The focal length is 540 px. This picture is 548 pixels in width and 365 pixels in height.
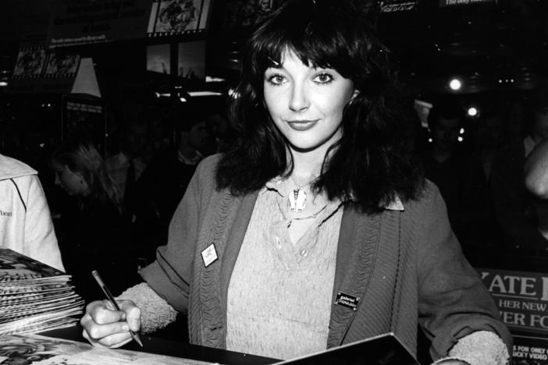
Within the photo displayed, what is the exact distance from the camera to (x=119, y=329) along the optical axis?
1.07m

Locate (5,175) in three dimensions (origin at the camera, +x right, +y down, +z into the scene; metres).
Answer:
(-0.84, -0.02, 1.70)

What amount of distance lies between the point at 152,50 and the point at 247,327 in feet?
21.5

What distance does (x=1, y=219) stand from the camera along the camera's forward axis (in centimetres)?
169

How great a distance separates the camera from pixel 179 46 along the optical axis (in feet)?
20.7

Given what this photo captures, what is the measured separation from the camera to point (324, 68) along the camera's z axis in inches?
50.7

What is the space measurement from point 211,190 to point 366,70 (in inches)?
20.5

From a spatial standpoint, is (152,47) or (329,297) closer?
(329,297)

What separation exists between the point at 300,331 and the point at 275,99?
22.1 inches

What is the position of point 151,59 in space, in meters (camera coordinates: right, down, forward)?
(-1.69, -1.69, 7.48)

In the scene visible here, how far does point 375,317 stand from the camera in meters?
1.23

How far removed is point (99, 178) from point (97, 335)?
9.78 ft

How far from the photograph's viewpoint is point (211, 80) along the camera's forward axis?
27.1 feet

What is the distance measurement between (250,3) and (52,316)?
500 centimetres

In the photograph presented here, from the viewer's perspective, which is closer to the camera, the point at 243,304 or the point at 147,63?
the point at 243,304

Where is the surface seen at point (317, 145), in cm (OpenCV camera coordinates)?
(11, -9, 139)

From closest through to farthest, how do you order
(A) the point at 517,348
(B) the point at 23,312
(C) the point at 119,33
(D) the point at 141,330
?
(B) the point at 23,312
(D) the point at 141,330
(A) the point at 517,348
(C) the point at 119,33

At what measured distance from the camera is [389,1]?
4.75 m

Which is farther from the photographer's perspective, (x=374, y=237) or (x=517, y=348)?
(x=517, y=348)

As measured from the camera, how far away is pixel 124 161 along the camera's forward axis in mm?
5523

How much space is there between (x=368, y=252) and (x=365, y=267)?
0.04 meters

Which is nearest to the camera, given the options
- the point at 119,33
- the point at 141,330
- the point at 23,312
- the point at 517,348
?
the point at 23,312

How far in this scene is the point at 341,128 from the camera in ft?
4.69
